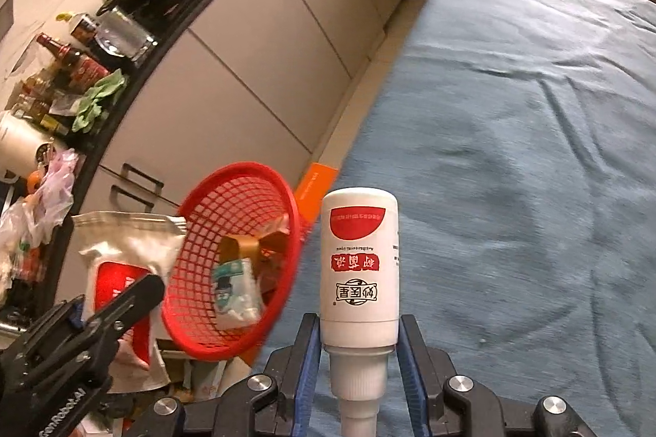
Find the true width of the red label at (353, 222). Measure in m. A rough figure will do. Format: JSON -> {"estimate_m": 0.01}
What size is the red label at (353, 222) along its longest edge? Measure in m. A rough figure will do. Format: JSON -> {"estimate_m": 0.02}
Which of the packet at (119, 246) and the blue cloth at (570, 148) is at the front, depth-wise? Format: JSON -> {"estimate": "packet"}
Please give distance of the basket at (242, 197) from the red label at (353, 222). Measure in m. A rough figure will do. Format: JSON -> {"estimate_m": 0.30}
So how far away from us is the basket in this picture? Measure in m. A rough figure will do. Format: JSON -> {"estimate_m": 0.37}
